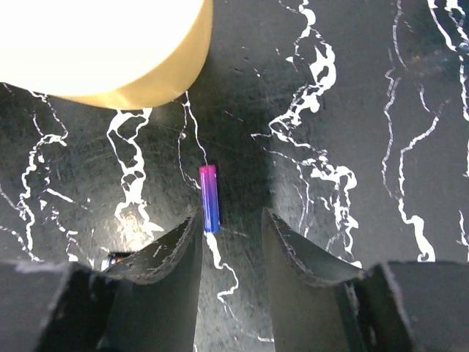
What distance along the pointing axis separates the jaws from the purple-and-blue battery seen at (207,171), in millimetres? 38
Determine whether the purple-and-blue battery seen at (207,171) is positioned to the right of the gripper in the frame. no
